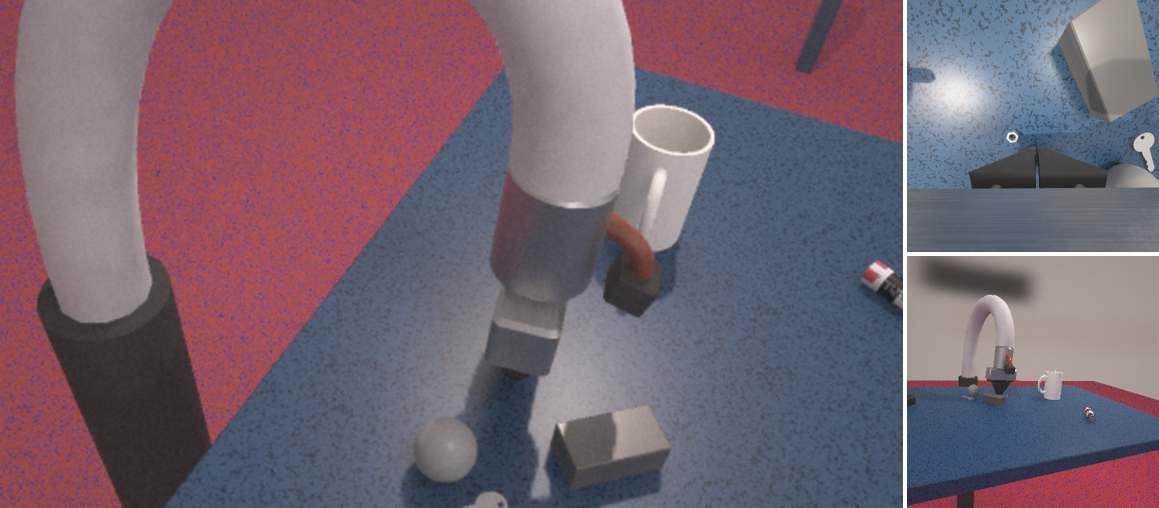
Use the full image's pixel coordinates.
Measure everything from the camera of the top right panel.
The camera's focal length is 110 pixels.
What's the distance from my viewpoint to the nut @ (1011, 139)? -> The camera is 100 mm from the nut @ (1011, 139).
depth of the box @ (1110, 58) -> I'd say 62 mm.
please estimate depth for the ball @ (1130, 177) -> The depth is 88 mm.
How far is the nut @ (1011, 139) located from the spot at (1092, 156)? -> Around 85 mm, point to point.
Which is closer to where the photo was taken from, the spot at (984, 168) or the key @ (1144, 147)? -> The spot at (984, 168) is the nearer one.
